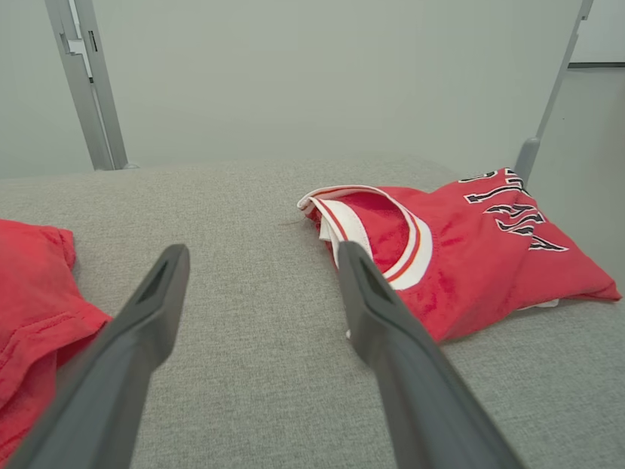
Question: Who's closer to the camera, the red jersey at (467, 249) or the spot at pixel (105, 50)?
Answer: The red jersey at (467, 249) is nearer the lens.

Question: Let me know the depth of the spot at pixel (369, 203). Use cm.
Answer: I'd estimate 32.3 centimetres.

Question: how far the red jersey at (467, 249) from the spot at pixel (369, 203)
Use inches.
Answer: 3.3 inches or so.

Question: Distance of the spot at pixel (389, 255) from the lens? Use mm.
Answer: Approximately 278 millimetres.

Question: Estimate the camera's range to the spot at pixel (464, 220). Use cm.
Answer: About 31.1 centimetres.

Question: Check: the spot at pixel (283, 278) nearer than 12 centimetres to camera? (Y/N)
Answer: N

